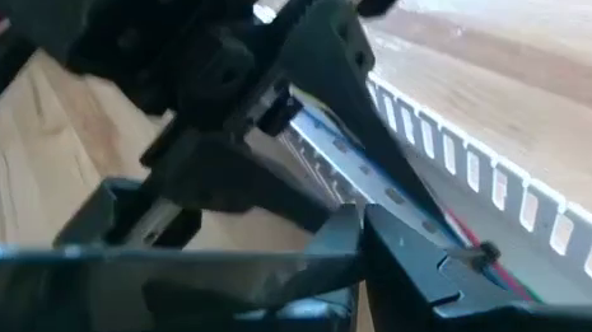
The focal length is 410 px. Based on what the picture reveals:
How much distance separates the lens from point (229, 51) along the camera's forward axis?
13.9 cm

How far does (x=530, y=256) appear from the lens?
6.59 inches

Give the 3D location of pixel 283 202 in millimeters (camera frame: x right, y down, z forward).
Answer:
(-4, 12, 141)

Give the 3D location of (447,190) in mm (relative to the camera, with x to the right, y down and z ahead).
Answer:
(75, 12, 200)

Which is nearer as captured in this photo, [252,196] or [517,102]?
[252,196]

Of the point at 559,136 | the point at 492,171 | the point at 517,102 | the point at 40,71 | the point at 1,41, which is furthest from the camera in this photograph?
the point at 1,41

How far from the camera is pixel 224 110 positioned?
0.496ft

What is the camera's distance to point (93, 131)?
357 millimetres

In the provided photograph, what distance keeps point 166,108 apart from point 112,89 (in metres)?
0.273

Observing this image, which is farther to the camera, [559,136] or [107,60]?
[559,136]

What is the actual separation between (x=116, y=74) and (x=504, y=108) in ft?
0.625

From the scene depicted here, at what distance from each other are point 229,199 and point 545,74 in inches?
7.55

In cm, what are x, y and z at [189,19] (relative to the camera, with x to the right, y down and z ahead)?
(-3.6, -4.9, 13.9)

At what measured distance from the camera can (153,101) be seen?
0.481 feet

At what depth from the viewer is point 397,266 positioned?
0.071m

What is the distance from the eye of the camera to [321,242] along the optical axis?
79 millimetres

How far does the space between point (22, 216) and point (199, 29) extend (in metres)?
0.257

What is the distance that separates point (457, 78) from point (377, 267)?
19.5cm

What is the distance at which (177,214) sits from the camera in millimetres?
183

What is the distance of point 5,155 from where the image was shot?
15.10 inches

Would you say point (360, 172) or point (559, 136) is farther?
point (559, 136)

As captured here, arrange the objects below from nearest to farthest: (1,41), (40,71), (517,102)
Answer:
(517,102) < (40,71) < (1,41)

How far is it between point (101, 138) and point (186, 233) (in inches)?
7.69
